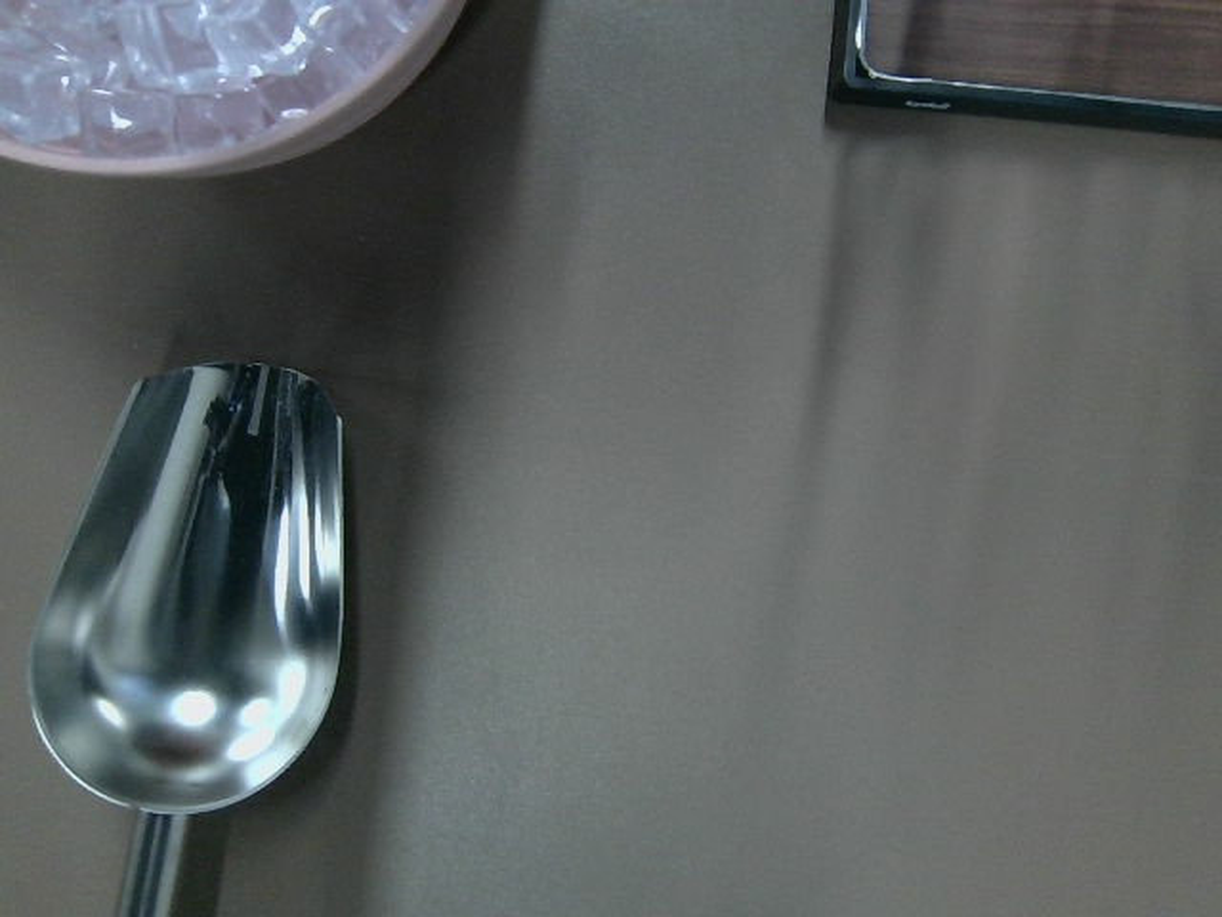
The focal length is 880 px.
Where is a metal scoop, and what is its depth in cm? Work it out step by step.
Position in the image: (184, 658)
Opposite edges: (125, 805), (299, 374)
Size in pixels = √((299 - 125)² + (805 - 374)²) = 465 px
Real size ≈ 15.1 cm
Depth = focal length × real size / size in pixels = 880 × 15.1 / 465 = 28.6 cm
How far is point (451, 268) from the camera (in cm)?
32.0
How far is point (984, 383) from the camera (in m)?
0.33
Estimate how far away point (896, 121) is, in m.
0.32
